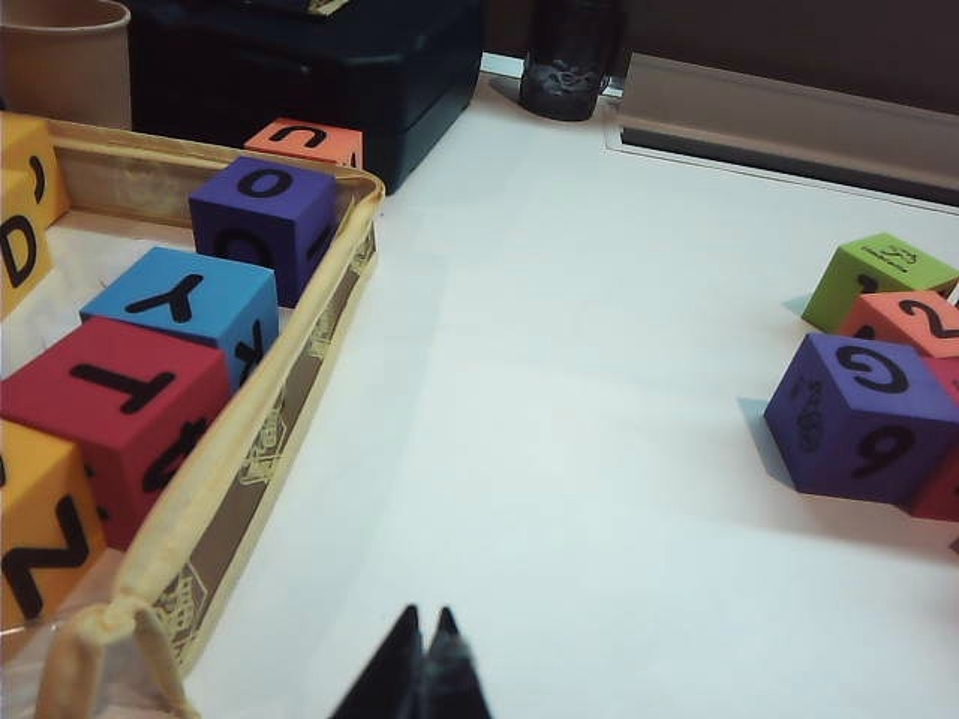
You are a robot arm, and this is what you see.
Taking the green block at pixel (880, 262) as reference, the orange block at pixel (291, 138) appears on the left side in the photo.
The orange block at pixel (291, 138) is the target; the vertical direction the green block at pixel (880, 262) needs to travel in the image is up.
